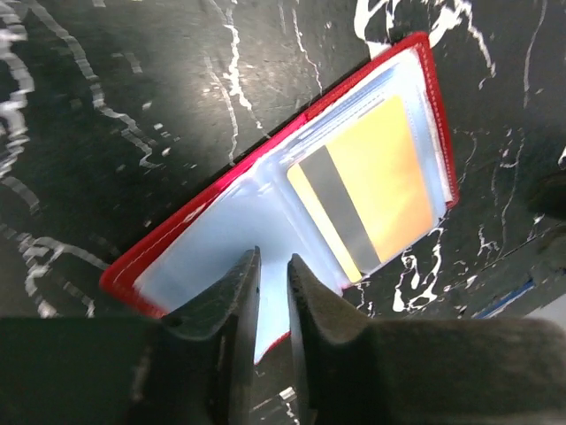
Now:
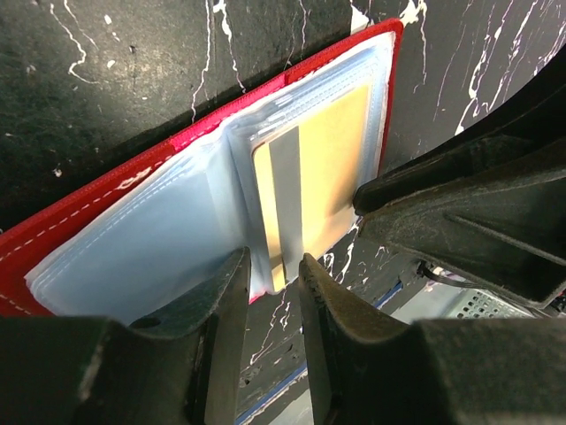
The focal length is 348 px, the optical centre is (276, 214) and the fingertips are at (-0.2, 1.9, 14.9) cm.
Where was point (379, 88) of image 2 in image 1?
[416, 98]
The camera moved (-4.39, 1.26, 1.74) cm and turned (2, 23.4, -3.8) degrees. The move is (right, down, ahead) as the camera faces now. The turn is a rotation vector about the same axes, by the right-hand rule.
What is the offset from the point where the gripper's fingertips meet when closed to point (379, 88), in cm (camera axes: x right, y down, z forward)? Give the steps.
In image 1: (416, 98)
Lens distortion: small
Without the rotation = (416, 98) rotated by (-2, -23.4, 3.8) degrees = (273, 124)
Disparity in x = 273 − 379 = -106 px
Pixels from centre = 273 − 276 = -3 px
Depth = (focal length × move right − pixels from centre × move ahead) / disparity = (348 × (-4.39) − (-3) × 1.74) / (-106) = (-1527.72 − (-5.22)) / (-106) = -1522.5 / (-106) = 14.4 cm
Right of the camera = (x − centre x) × depth / focal length = (379 − 276) × 14.4 / 348 = 4.3 cm
Down from the camera = (y − centre y) × depth / focal length = (88 − 214) × 14.4 / 348 = -5.2 cm
From the fingertips = (right, down, depth) − fingertips = (4.3, -5.2, 14.4) − (-0.2, 1.9, 14.9) = (4.5, -7.1, -0.5) cm
Is that point where the fingertips would close? no
